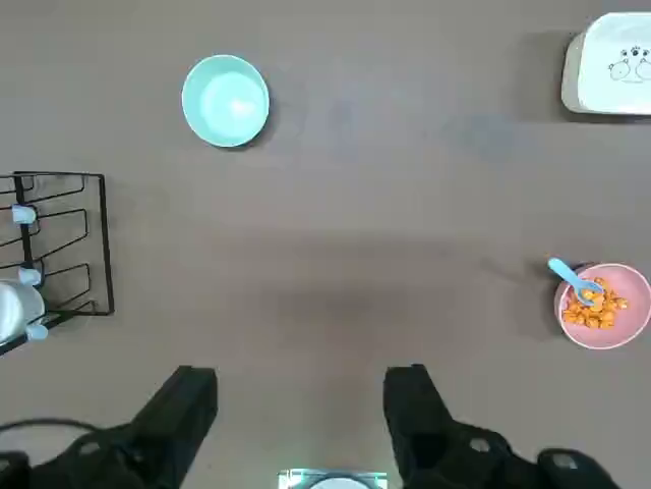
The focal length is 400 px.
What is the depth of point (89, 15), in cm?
55.1
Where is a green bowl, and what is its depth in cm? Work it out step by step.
Position in the image: (225, 99)
Edge pixels: (225, 55), (225, 147)
Apparent span = 147 - 55 = 92 px
Real span ≈ 12.2 cm
Depth = focal length × real span / apparent span = 400 × 12.2 / 92 = 53.0 cm
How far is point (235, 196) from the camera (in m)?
0.605
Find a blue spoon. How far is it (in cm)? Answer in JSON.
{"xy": [570, 278], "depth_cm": 55.5}
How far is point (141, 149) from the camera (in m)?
0.591
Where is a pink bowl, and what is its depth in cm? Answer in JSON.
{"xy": [605, 305], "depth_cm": 60.6}
